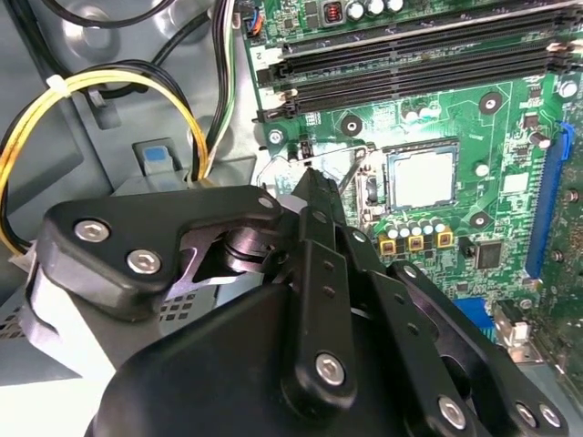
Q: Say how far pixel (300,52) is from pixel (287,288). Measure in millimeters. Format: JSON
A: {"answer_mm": 114}
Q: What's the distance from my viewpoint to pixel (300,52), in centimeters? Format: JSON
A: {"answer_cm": 15.8}
